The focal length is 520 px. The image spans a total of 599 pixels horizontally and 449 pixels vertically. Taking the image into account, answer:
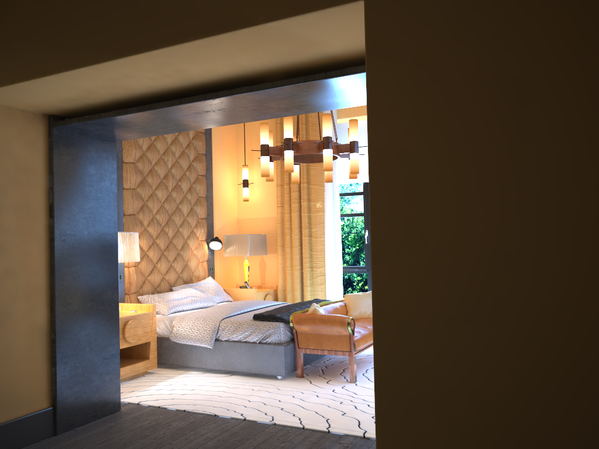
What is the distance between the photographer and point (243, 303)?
5.86m

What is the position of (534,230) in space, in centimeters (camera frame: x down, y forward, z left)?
(-2, 174, -79)

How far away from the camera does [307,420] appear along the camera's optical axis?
12.1 feet

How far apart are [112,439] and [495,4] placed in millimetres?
3323

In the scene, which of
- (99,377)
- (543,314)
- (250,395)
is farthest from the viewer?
(250,395)

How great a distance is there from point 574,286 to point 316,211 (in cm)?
555

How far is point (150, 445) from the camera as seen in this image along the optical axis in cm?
332

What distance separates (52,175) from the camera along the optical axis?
11.7ft

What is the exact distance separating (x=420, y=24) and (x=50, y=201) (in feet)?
9.15

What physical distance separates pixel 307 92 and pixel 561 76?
58.1 inches

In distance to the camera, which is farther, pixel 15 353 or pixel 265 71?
pixel 15 353

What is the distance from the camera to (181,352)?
529 centimetres

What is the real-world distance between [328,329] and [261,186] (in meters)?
3.52

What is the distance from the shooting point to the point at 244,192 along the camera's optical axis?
7596 mm

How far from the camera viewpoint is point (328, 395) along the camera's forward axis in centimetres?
429

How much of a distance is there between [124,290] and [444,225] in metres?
4.62

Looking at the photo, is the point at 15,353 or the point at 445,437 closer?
the point at 445,437

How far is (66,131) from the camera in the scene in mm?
3677

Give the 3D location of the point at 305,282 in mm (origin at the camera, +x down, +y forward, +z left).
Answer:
(646, 7169, -85)

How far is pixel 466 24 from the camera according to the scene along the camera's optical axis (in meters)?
1.84

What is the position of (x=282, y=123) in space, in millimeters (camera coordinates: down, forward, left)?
(-1602, 7430, 247)

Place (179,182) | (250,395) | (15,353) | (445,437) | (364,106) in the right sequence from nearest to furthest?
(445,437) < (15,353) < (250,395) < (179,182) < (364,106)

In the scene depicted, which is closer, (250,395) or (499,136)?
(499,136)
